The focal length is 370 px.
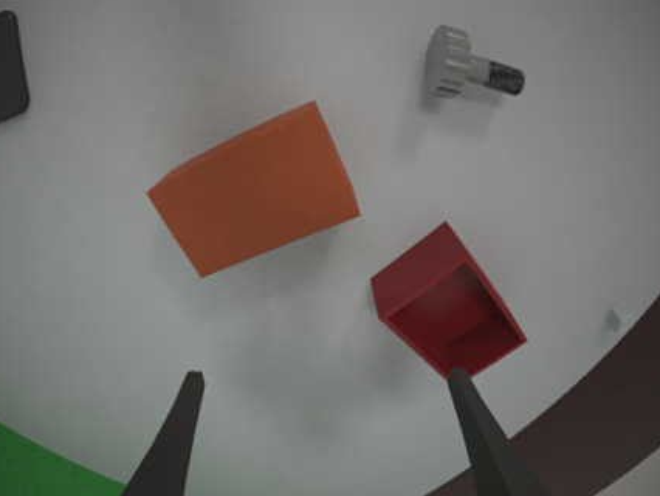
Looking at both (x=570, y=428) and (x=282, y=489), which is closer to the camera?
(x=282, y=489)

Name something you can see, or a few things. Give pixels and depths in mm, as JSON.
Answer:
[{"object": "block", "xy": [256, 191], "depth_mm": 176}, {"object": "bolt", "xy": [454, 67], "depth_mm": 154}, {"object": "tray", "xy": [446, 309], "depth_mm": 266}]

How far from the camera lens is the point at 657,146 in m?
0.205

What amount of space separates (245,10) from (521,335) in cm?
26.5

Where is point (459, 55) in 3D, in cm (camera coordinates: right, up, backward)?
(6.1, 9.0, -15.1)

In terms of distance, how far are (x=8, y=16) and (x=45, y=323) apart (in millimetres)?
265

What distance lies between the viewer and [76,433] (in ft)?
1.187

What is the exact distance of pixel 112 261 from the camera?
24.1cm

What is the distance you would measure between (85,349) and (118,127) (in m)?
0.215

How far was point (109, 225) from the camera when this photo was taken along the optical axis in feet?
0.744

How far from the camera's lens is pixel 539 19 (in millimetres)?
171

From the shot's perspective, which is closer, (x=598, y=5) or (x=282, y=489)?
(x=598, y=5)

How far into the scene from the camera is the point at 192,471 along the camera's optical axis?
1.294ft

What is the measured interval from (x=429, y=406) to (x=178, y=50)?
0.356 meters

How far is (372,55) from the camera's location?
185mm

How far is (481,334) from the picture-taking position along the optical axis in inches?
10.47

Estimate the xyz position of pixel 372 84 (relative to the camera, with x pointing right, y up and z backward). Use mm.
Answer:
(25, 91, -193)
